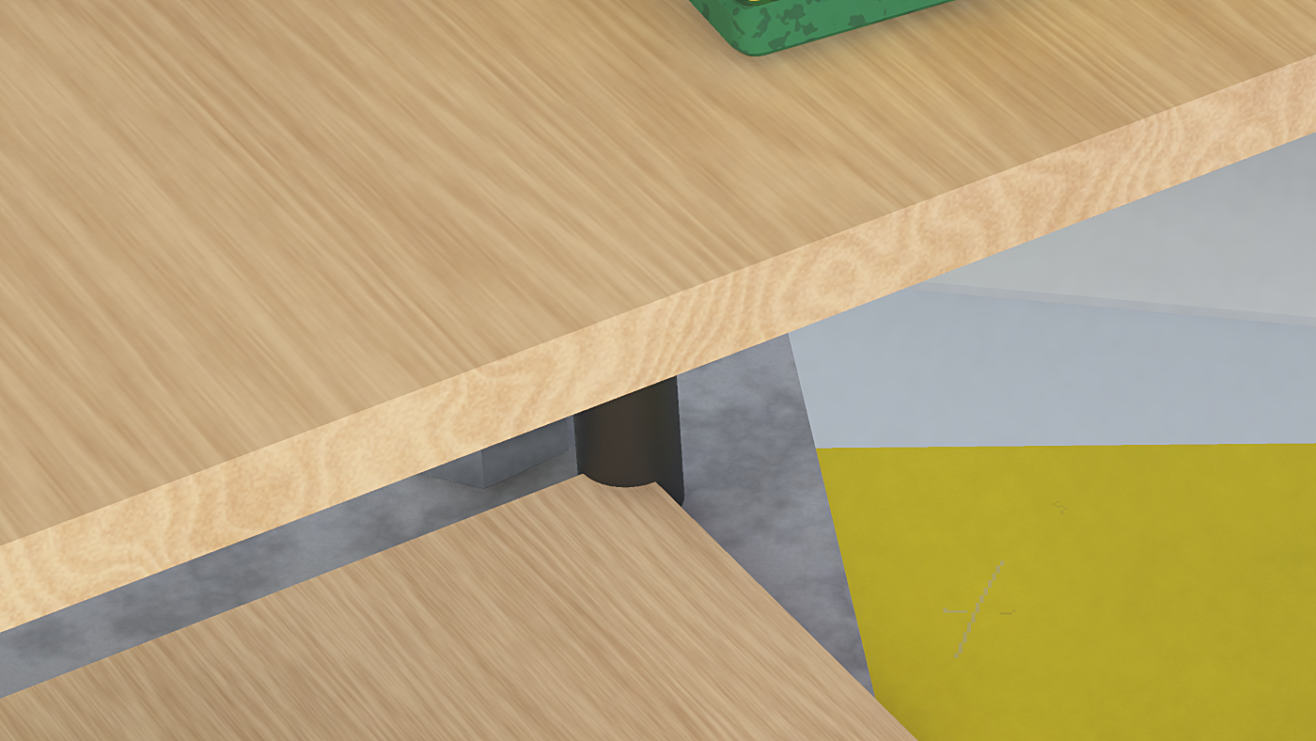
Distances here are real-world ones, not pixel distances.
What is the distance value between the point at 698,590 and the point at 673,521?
2.1 centimetres

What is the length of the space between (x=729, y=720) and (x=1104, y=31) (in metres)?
0.35

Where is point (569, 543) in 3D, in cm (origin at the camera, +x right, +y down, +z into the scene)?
(-1.6, 3.0, 91.9)

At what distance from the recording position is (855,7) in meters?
0.54

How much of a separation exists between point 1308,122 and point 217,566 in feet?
1.41

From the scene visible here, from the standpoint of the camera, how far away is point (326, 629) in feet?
2.96

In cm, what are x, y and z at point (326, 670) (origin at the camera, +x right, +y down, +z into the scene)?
(-5.6, 5.1, 89.4)

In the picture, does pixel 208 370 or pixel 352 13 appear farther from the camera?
pixel 352 13

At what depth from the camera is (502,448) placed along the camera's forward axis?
3.106 ft

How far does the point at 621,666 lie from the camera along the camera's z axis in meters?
0.89

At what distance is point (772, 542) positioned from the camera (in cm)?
93.2

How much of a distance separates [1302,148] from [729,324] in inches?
88.74

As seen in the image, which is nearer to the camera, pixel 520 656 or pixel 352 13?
pixel 352 13

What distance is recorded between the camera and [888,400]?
8.465ft

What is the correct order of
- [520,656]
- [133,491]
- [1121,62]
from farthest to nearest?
1. [520,656]
2. [1121,62]
3. [133,491]

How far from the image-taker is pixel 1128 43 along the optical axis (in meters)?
0.53

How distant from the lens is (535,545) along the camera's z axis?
91.9cm

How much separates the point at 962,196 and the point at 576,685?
0.38 meters

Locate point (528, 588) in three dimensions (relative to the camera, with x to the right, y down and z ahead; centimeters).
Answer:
(-2.2, 3.8, 90.9)

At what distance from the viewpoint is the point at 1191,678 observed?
894 millimetres

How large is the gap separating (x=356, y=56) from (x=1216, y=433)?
2.03m

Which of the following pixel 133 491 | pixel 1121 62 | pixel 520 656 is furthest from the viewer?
pixel 520 656
